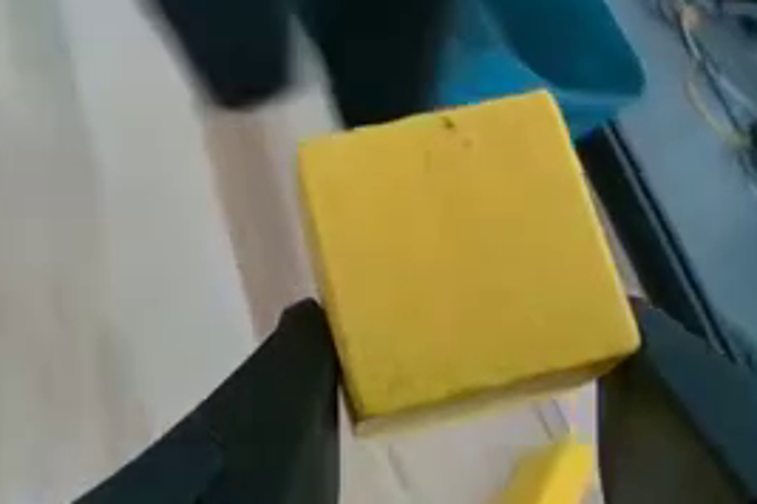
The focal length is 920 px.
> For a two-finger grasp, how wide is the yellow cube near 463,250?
3 centimetres.
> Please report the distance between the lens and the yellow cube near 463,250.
9 centimetres.
